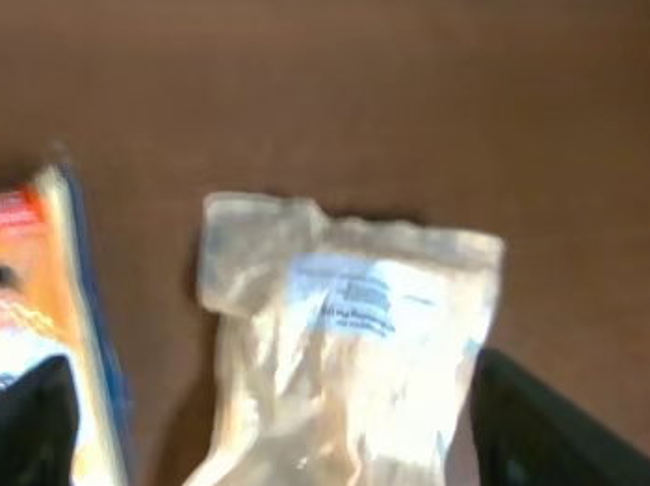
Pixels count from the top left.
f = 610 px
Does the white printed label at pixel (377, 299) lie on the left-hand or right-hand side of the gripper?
right
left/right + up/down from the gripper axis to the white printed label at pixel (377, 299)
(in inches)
right: 1.8 inches, down: 3.8 inches
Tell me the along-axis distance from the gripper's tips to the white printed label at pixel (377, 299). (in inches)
around 5.7 inches
